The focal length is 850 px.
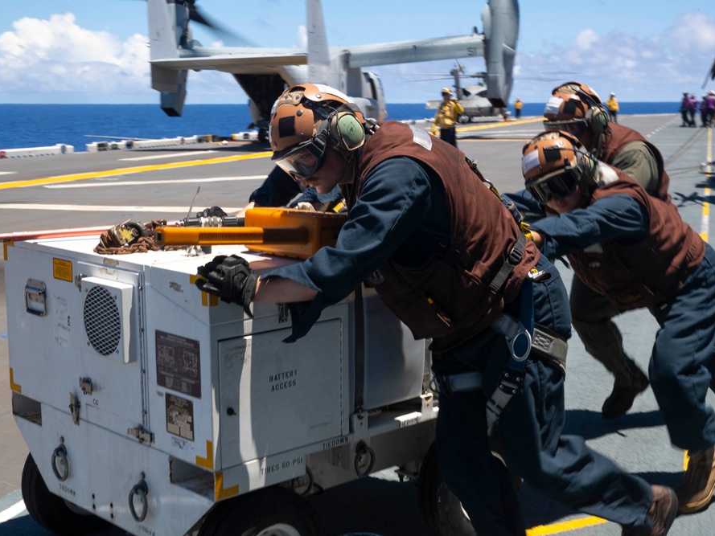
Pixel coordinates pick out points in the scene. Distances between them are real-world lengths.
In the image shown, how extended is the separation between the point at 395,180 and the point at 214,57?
30474 millimetres

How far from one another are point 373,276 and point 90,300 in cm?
108

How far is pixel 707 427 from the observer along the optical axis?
13.9 feet

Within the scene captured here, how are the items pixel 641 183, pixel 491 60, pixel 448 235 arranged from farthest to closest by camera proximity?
1. pixel 491 60
2. pixel 641 183
3. pixel 448 235

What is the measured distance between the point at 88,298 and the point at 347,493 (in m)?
1.86

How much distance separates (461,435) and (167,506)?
114 cm

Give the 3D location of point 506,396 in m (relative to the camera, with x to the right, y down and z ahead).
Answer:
(0.56, 0.48, 3.21)

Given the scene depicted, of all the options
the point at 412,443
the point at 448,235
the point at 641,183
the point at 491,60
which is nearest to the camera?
the point at 448,235

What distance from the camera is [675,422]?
420 centimetres

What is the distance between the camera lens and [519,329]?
3.23 metres

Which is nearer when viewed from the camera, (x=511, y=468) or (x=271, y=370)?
(x=271, y=370)

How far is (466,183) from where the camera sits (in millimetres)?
3079

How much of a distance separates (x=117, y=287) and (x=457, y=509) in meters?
1.78

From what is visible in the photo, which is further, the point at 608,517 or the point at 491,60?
the point at 491,60

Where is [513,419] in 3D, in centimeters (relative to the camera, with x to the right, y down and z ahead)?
(60, 58, 327)

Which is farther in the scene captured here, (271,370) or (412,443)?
(412,443)

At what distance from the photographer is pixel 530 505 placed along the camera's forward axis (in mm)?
4343

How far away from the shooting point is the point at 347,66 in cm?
3347

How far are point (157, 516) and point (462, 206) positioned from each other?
5.24 ft

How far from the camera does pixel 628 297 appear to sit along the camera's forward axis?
172 inches

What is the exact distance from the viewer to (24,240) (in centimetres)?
356

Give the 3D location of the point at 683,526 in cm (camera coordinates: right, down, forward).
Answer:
(158, 126, 416)

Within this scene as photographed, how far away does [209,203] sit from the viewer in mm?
17309
